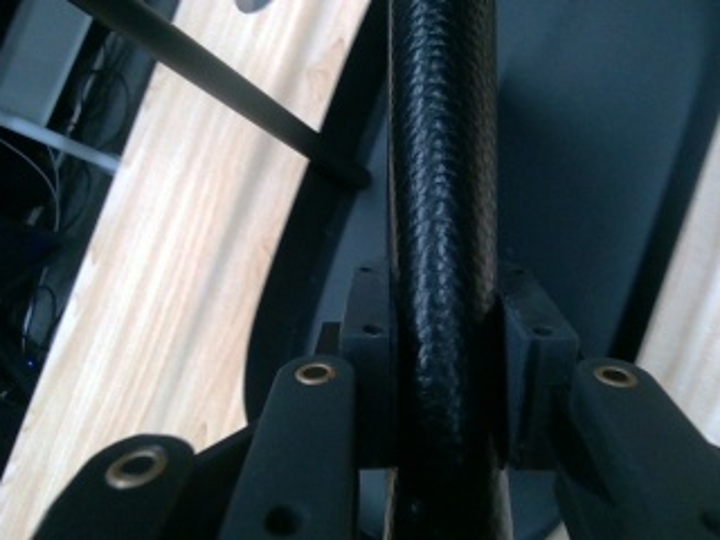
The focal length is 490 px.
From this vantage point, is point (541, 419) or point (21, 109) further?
point (21, 109)

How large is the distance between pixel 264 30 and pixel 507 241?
0.734 ft

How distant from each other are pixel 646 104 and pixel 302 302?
17.2 cm

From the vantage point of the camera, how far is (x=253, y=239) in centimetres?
28.4

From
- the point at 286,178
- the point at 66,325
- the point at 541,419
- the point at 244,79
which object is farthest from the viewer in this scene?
the point at 66,325

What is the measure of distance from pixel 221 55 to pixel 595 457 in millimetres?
349

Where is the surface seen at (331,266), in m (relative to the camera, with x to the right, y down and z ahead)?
(-0.014, -0.002, 0.245)

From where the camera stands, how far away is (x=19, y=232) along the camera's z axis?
130.4 cm

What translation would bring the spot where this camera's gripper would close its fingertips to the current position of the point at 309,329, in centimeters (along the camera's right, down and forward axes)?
(-4.1, 2.2, 13.0)

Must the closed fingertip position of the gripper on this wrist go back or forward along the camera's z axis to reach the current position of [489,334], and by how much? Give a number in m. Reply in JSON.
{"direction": "back", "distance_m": 0.025}

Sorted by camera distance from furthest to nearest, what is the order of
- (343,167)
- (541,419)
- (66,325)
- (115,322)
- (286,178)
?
(66,325) → (115,322) → (286,178) → (343,167) → (541,419)

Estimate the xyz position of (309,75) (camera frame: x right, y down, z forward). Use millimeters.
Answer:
(-30, -115, 290)

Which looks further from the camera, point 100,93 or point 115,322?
point 100,93

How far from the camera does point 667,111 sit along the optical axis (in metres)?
0.178

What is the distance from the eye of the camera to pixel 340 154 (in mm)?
228

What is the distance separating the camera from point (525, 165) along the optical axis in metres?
0.205

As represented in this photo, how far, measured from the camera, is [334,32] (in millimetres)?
286

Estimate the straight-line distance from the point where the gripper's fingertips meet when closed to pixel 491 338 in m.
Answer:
0.026

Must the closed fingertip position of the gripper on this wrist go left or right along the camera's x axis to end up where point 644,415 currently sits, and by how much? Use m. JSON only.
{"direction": "right", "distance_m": 0.021}

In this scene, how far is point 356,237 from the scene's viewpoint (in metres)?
0.242

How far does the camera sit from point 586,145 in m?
0.192

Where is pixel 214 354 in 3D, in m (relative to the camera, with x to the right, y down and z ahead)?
(-0.082, 0.048, 0.281)

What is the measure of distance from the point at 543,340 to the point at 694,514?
3.2 centimetres

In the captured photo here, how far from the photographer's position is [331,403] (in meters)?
0.066

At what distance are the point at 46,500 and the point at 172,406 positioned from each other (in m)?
0.131

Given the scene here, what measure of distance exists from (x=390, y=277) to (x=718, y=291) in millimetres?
130

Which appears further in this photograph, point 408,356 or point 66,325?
point 66,325
